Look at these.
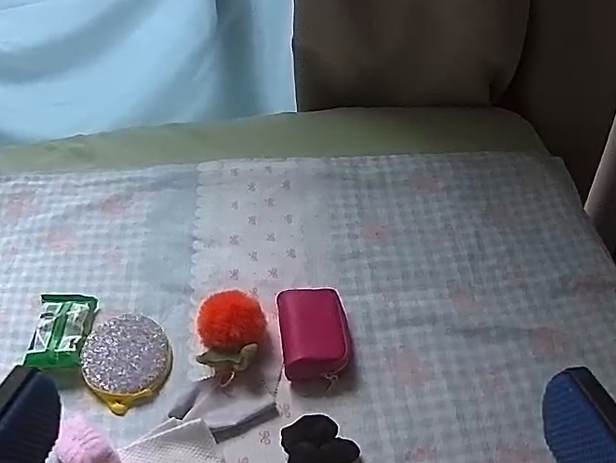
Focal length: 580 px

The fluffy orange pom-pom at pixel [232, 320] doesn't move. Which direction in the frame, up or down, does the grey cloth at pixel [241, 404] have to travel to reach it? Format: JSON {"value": "up"}
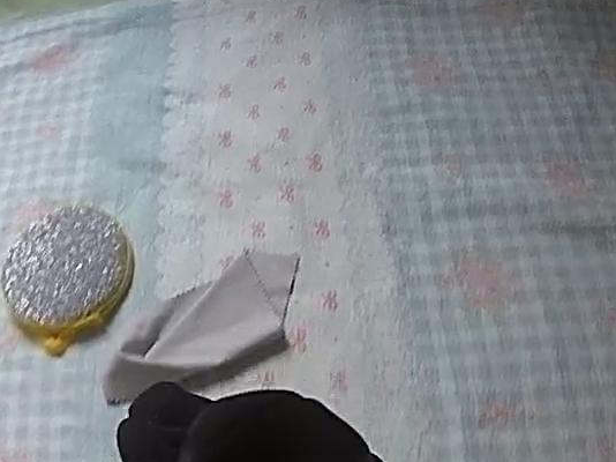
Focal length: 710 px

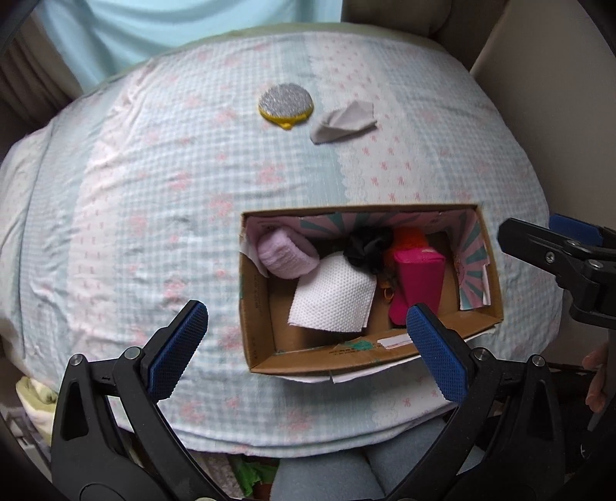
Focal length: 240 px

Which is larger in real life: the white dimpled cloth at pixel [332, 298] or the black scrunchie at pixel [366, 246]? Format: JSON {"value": "white dimpled cloth"}
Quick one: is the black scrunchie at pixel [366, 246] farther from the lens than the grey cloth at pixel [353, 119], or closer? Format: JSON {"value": "closer"}
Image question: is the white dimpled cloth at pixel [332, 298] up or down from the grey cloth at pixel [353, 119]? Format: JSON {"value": "down"}
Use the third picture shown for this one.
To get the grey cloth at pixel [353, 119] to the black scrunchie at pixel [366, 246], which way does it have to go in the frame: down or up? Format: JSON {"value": "down"}
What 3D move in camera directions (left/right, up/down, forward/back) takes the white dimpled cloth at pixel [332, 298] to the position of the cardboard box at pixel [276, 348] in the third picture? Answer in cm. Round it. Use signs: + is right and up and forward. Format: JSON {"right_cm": -7, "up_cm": -8, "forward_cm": 2}
